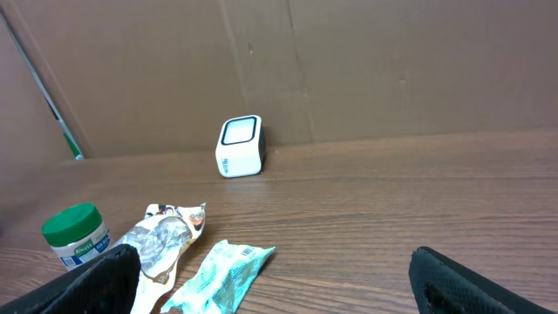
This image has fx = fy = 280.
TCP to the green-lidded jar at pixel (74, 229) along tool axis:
21.9 centimetres
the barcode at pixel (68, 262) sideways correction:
Left 28.2 centimetres
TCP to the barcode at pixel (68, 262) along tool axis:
21.0 centimetres
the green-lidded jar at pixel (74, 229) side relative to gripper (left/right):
Left
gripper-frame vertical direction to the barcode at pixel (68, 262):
Down
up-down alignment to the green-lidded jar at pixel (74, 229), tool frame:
Down 16.9 centimetres
